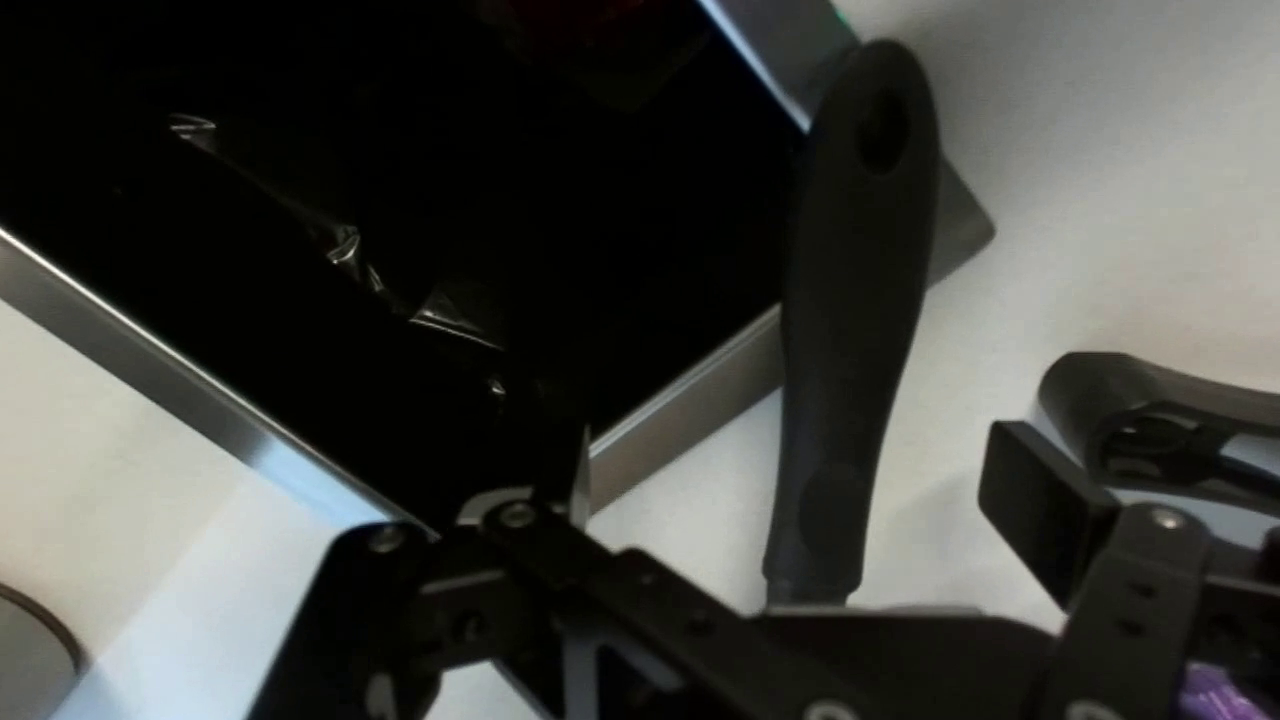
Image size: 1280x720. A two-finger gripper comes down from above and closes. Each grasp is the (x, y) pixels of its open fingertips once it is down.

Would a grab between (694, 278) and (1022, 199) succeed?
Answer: Yes

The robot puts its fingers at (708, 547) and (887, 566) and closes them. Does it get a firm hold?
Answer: No

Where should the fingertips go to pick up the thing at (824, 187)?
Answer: [[726, 324], [947, 332]]

